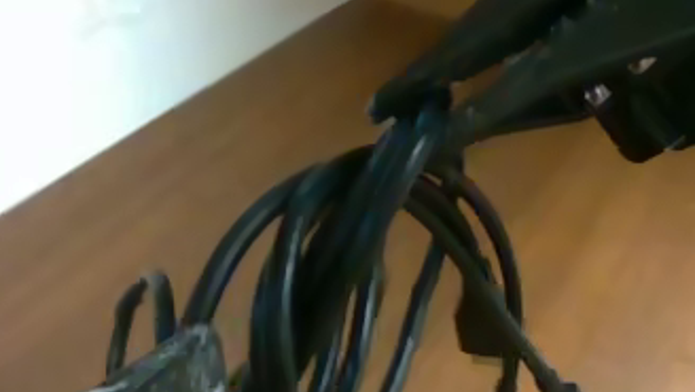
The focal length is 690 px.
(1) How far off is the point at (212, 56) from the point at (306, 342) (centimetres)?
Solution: 75.0 cm
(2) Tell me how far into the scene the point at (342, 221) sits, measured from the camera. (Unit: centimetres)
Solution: 14.3 cm
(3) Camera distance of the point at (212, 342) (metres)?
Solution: 0.104 m
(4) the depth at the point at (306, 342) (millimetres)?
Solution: 142 mm
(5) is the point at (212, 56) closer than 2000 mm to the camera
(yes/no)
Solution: yes
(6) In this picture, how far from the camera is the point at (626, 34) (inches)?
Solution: 5.6 in
